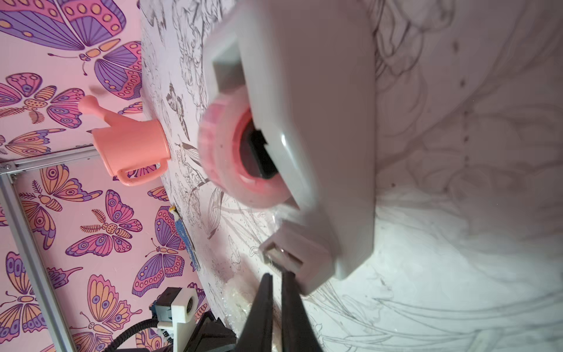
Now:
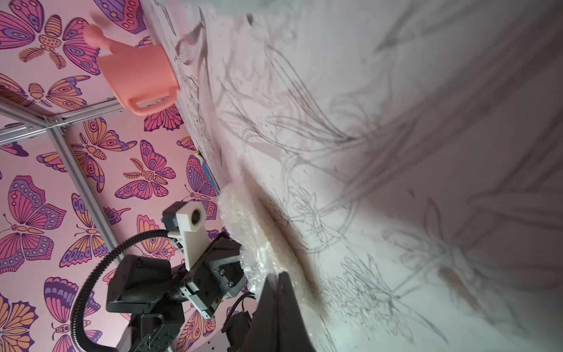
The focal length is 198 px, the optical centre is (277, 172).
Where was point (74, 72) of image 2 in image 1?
[50, 126]
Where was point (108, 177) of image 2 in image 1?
[61, 232]
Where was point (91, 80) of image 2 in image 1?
[65, 132]
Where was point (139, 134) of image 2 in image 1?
[106, 183]
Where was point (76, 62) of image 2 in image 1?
[56, 118]
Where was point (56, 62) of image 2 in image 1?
[33, 118]
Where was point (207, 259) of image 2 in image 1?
[198, 349]
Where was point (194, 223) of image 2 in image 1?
[188, 312]
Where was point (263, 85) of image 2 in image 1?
hidden
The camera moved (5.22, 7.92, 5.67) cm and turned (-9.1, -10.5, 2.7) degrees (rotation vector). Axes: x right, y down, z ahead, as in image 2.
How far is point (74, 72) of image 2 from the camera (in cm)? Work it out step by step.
In image 1: (50, 126)
Lens distortion: small, but non-square pixels can throw off triangulation
Depth ~ 53.4 cm
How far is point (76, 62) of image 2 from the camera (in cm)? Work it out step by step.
In image 1: (56, 118)
Lens distortion: small, but non-square pixels can throw off triangulation
Depth ~ 50.8 cm
